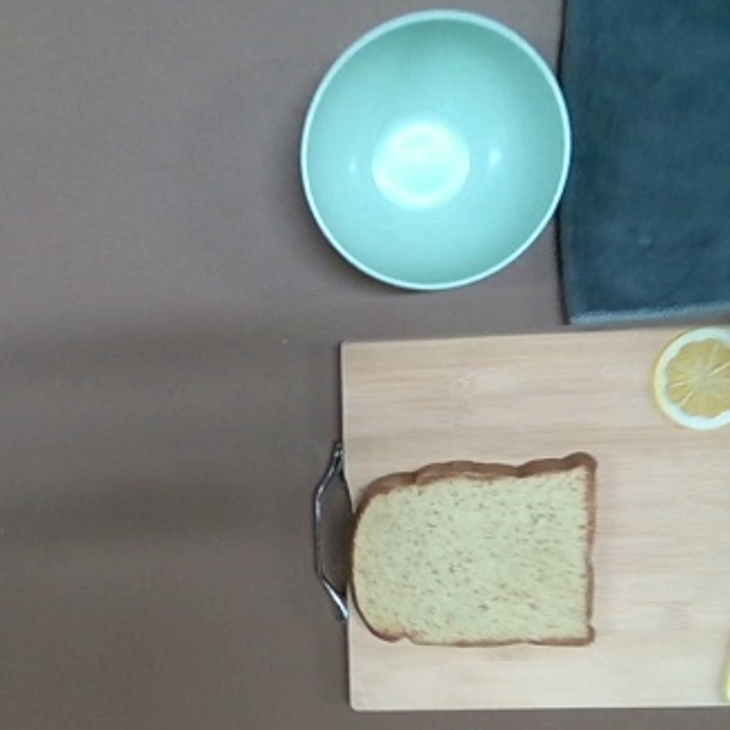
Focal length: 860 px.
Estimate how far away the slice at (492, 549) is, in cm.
50.6
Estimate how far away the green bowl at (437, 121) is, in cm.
42.4
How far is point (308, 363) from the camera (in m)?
0.514
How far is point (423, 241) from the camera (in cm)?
47.4
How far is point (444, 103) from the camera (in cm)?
46.1
